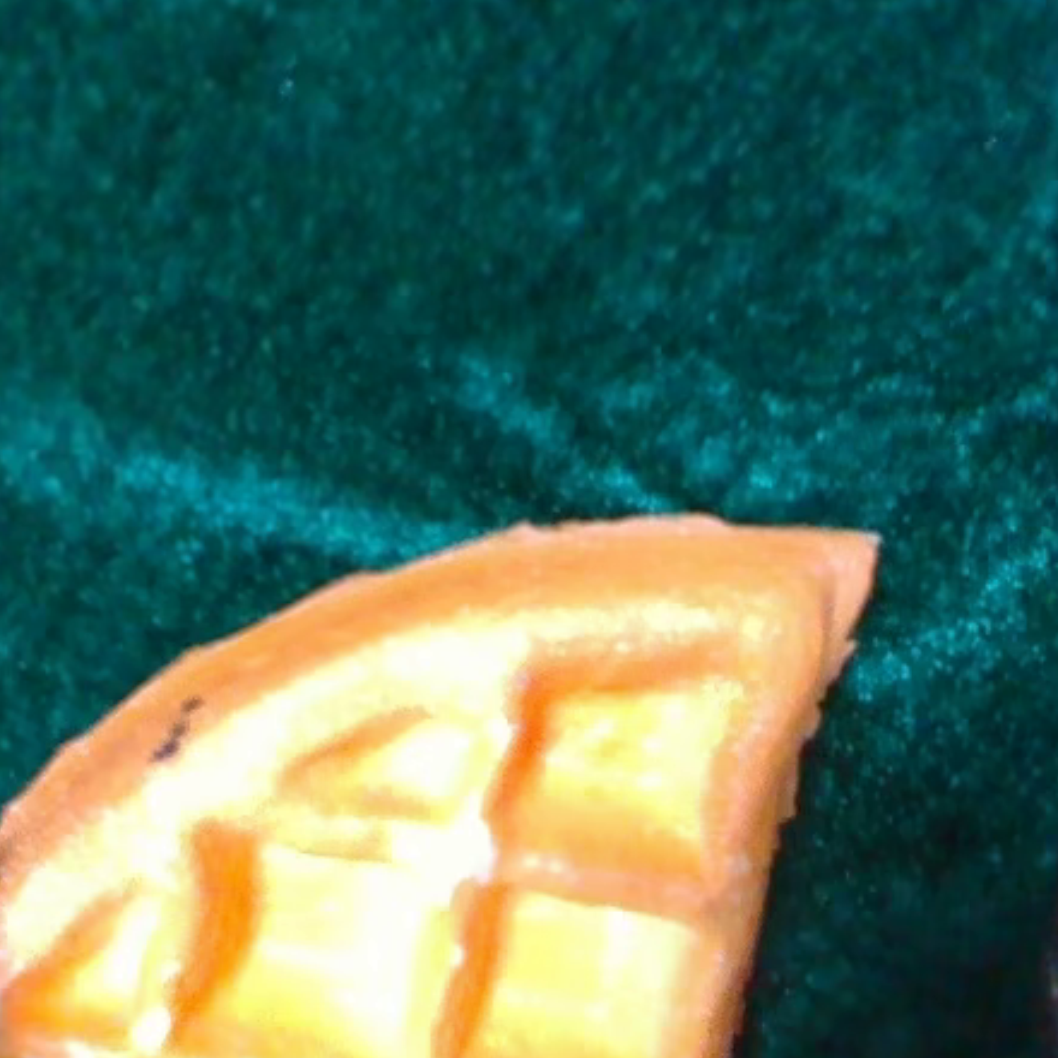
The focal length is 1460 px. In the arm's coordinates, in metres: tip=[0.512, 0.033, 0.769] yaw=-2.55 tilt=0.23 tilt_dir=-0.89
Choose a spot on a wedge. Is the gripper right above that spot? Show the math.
Wedge: at (455, 830)
Spot straight below the gripper: (465, 932)
Error right in the image: about -0.001 m
Error up in the image: about 0.009 m
Image right, in the arm's axes = (cos(yaw), sin(yaw)) = (cos(-2.55), sin(-2.55)) = (-0.830, -0.558)
Image up, in the arm's axes = (-sin(yaw), cos(yaw)) = (0.558, -0.830)
Move = error right * image right + error up * image up = -0.001 * (-0.830, -0.558) + 0.009 * (0.558, -0.830) = (0.006, -0.007) m
New position = tip + move = (0.512, 0.033) + (0.006, -0.007) = (0.518, 0.026) m
Length of the move = sqrt(0.006^2 + (-0.007)^2) = 0.009 m
Lined up (within 0.02 m)? 0.009 < 0.02, so yes
